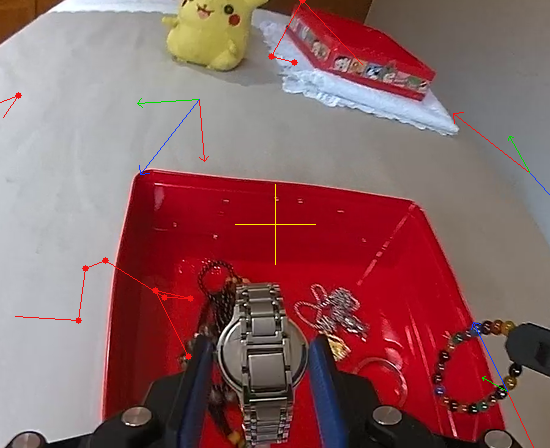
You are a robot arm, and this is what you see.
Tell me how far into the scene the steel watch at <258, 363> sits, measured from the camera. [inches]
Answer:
4.5
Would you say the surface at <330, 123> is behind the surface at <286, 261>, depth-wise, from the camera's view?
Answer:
yes
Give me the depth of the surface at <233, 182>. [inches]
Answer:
11.4
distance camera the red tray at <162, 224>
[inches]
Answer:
12.1
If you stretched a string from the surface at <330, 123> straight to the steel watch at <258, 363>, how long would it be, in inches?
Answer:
18.7
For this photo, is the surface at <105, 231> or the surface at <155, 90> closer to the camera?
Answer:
surface at <105, 231>
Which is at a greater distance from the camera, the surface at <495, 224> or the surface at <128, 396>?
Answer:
surface at <495, 224>
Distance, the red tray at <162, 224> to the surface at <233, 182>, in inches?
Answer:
2.8
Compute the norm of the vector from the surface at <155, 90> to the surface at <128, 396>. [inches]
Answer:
16.1
